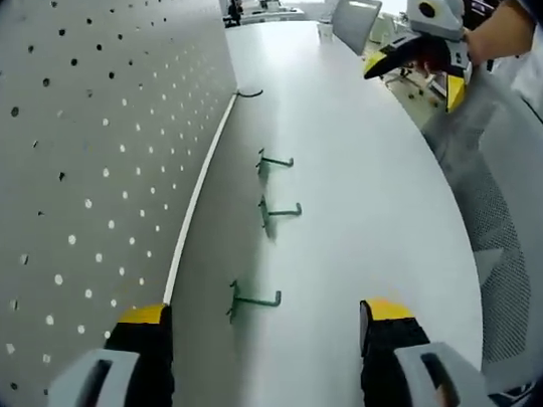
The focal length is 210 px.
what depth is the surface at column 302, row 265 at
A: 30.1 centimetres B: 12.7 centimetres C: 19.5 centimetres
C
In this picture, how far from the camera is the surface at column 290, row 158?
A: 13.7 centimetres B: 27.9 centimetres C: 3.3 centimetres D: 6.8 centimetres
B
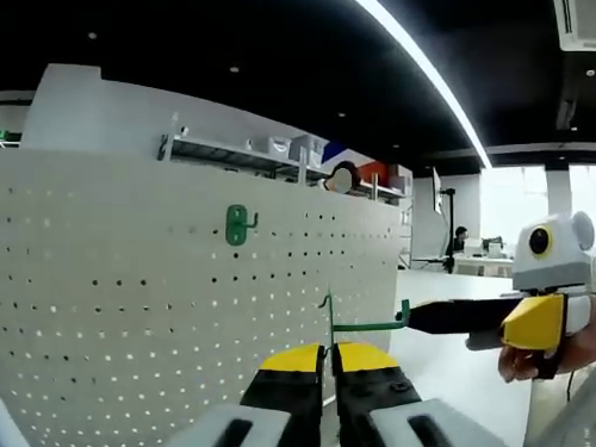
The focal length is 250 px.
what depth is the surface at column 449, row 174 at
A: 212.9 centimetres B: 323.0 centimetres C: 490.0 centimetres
C
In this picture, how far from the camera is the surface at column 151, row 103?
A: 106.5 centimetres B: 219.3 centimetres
B
